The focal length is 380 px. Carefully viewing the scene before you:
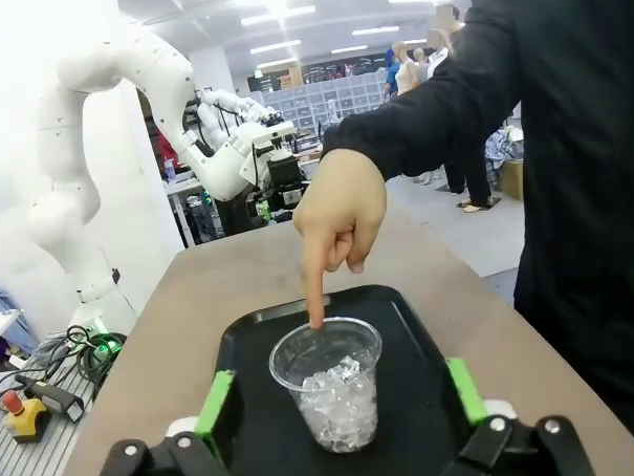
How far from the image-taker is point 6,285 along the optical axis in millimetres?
1705

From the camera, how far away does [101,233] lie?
1.710 metres

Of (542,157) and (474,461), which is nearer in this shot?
(474,461)

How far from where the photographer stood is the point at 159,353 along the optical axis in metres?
0.522

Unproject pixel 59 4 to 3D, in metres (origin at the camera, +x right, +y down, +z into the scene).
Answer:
(-1.289, -1.200, 1.308)

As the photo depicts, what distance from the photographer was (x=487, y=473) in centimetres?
7.6

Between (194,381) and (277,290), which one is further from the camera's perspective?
(277,290)

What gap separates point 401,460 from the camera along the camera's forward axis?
0.929 feet

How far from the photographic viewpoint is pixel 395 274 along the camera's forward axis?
0.602 m

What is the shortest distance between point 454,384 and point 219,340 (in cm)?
46.9

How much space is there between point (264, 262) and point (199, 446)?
0.670 m

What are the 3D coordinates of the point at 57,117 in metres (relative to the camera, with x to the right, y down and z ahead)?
(-0.518, -0.247, 0.599)

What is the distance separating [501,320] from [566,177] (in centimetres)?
19.6

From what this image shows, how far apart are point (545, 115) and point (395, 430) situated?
40.1 centimetres

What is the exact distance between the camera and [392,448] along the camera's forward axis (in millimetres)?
298

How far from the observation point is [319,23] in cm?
521.7

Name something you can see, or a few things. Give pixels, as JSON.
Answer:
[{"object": "cup", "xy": [327, 384]}]

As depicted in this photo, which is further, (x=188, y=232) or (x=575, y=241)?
(x=188, y=232)
